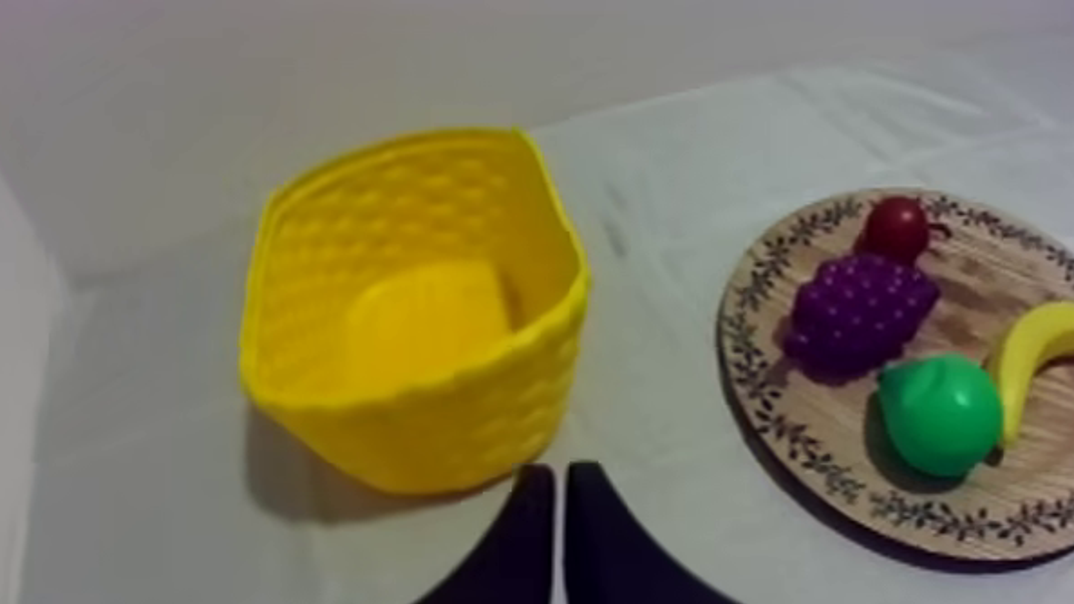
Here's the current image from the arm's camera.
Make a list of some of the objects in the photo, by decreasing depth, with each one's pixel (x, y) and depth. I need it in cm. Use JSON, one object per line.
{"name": "yellow basket", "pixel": [358, 219], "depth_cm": 50.3}
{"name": "red toy cherry", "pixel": [895, 228], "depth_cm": 45.1}
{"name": "purple toy grapes", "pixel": [857, 313], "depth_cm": 39.2}
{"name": "green toy fruit", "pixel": [942, 413], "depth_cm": 32.7}

